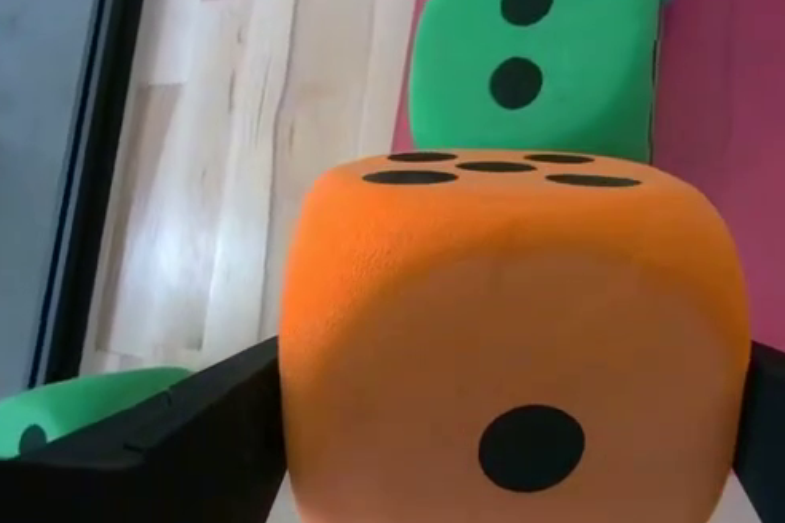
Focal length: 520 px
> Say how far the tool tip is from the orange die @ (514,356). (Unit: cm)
3.0cm
